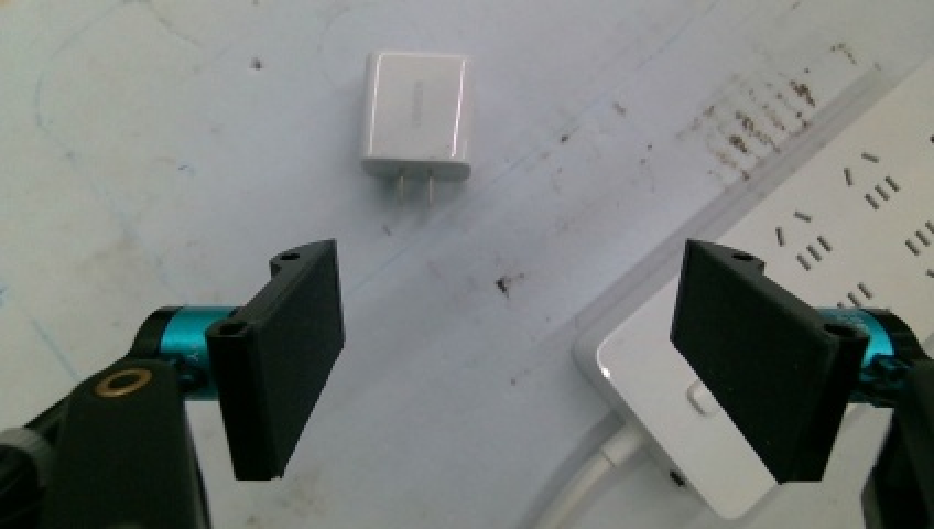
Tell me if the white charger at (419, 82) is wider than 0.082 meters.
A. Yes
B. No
B

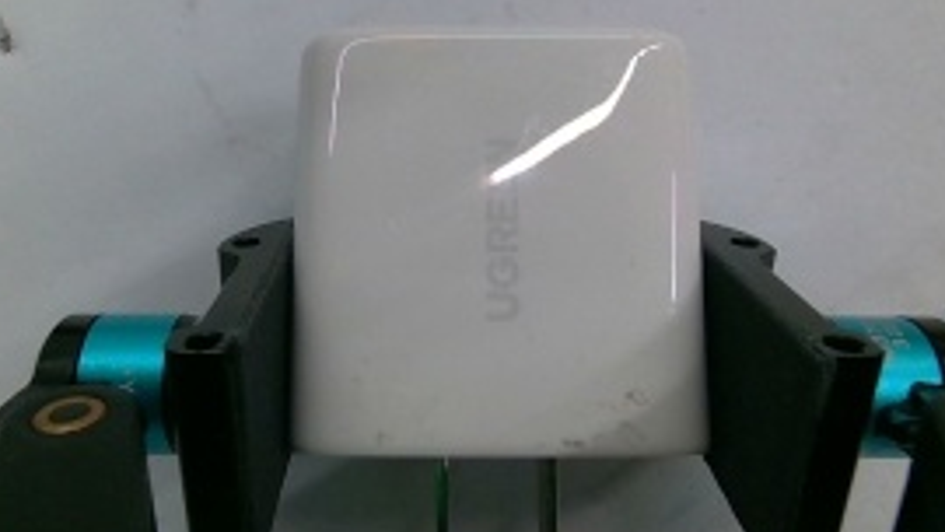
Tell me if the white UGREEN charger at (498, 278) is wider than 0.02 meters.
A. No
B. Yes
B

